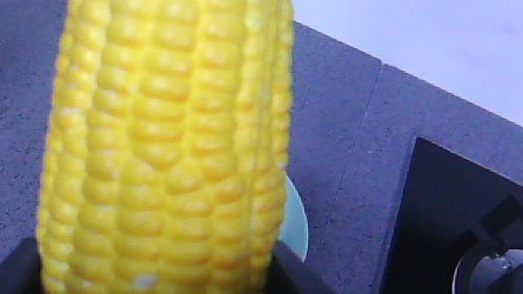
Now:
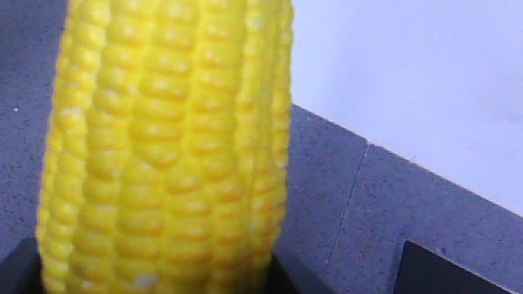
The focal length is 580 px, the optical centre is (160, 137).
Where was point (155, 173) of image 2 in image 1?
moved
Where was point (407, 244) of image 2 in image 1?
[418, 139]
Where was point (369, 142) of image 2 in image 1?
[383, 63]
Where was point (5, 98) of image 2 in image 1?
hidden
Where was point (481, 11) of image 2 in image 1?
out of view
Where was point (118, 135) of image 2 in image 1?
moved
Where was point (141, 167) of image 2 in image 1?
moved
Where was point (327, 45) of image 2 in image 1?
out of view
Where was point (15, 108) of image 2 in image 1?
hidden
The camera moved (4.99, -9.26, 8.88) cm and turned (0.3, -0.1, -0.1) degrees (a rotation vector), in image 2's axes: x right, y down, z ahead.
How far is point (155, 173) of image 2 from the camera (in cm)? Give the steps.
Same point in image 1: it moved, so can't triangulate
Depth: about 9.4 cm
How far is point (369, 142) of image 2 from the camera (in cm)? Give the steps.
Same point in image 1: (383, 63)
Lens distortion: small
Without the rotation = (383, 63) rotated by (-0.3, 0.1, 0.1) degrees = (384, 66)
Disparity in y = 66 - 142 = -76 px
Pixels from centre = 66 - 137 = -71 px
Depth = (focal length * move down - pixels from centre * move ahead) / disparity = (580 * (-9.26) - (-71) * 8.88) / (-76) = (-5370.8 - (-630.48)) / (-76) = -4740.32 / (-76) = 62.4 cm
